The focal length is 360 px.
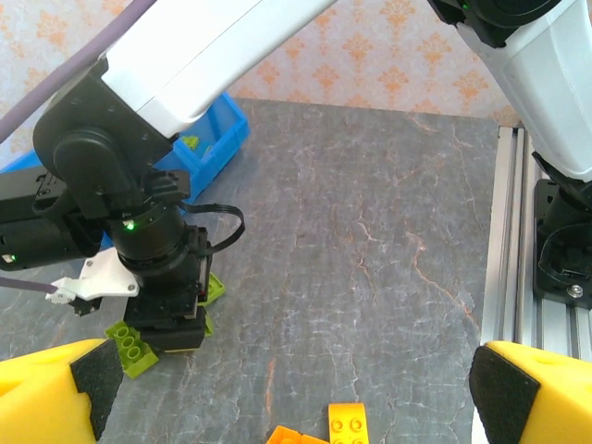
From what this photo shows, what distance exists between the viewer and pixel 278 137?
68.4cm

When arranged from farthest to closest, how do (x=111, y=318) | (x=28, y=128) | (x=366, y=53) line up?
(x=366, y=53) > (x=28, y=128) > (x=111, y=318)

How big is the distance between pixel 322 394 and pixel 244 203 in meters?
0.308

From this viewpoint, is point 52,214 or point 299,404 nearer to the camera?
point 52,214

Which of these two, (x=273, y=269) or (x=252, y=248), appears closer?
(x=273, y=269)

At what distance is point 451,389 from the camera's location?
0.336 m

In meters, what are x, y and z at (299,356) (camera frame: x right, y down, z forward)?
(0.008, 0.139, 0.378)

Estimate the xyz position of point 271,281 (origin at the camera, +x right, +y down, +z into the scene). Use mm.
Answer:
(-25, 73, 450)

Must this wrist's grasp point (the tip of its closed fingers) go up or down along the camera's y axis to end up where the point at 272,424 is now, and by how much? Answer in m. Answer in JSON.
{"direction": "down", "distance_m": 0.152}

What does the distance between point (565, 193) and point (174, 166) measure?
501 millimetres

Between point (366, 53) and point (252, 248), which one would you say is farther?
point (366, 53)

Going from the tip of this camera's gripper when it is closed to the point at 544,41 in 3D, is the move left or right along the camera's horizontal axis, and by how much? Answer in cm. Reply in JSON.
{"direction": "right", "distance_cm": 15.8}

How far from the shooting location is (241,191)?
58.4 cm

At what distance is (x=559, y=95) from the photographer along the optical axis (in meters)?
0.259

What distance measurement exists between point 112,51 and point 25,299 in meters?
0.435

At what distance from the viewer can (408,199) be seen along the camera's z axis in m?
0.521

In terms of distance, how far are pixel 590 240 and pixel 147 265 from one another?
0.451 metres

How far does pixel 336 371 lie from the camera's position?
14.25 inches

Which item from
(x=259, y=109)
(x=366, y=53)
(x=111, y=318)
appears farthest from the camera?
(x=259, y=109)

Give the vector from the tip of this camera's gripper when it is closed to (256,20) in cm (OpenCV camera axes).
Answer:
(-1.9, -14.1, 9.6)

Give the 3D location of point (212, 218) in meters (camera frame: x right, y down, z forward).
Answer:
(-0.119, -0.006, 0.545)

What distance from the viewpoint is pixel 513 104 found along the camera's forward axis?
0.288 m

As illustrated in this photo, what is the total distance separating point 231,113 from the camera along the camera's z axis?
0.630 m

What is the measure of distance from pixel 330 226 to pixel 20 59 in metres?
0.554

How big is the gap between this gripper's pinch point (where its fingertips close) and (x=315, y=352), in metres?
0.303

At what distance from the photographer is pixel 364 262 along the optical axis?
45.3 centimetres

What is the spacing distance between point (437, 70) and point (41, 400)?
2.455ft
